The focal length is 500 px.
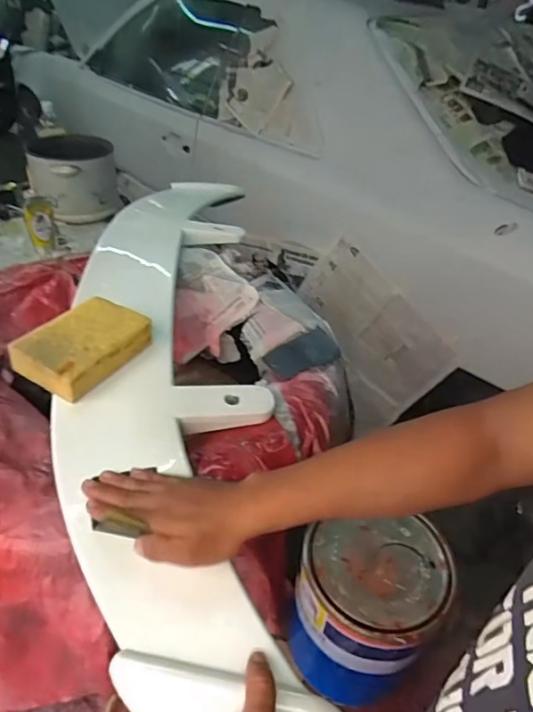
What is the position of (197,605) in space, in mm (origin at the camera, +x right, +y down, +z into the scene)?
(-63, 228, 458)

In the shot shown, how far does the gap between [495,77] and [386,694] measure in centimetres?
166.4

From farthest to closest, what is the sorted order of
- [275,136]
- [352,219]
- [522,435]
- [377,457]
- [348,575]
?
[275,136], [352,219], [348,575], [377,457], [522,435]

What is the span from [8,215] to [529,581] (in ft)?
5.260

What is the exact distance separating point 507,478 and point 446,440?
0.056 m

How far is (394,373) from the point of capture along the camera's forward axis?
1613 millimetres

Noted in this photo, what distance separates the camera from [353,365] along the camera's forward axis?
5.432ft

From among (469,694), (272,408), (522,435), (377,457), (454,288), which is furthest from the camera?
(454,288)

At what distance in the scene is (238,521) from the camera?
457 mm

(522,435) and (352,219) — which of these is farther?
(352,219)

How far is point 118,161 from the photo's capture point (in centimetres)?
267.2

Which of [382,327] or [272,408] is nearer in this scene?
[272,408]

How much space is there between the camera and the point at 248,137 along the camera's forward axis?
1842mm

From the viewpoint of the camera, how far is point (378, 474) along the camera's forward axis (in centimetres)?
45.5

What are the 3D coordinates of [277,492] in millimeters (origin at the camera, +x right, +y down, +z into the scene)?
(10, 126, 462)

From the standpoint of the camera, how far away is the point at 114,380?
635mm

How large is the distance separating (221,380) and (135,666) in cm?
69.8

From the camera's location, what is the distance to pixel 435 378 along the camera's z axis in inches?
59.19

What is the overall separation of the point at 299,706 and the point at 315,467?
0.633 feet

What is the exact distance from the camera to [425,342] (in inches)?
58.11

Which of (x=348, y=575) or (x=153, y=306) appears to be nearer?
(x=348, y=575)

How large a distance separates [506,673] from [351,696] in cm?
42.7

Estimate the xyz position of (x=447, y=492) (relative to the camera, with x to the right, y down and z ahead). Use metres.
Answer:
(0.158, 0.119, 0.438)
